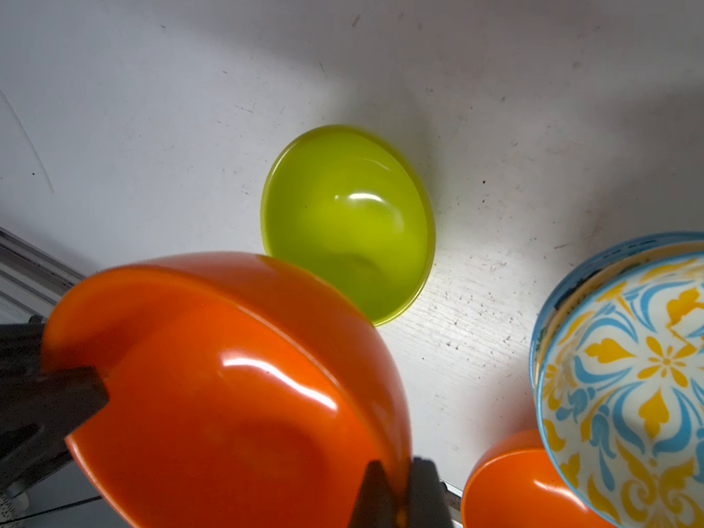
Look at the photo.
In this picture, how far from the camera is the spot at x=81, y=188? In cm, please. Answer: Maybe 38.8 centimetres.
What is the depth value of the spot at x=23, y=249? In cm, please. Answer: That's 46.8 centimetres.
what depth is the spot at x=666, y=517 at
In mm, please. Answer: The spot at x=666, y=517 sits about 137 millimetres away.
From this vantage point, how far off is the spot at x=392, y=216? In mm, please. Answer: The spot at x=392, y=216 sits about 244 millimetres away.
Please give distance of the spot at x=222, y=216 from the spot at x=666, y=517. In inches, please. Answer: Just about 13.3 inches.
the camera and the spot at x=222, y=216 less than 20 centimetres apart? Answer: nope
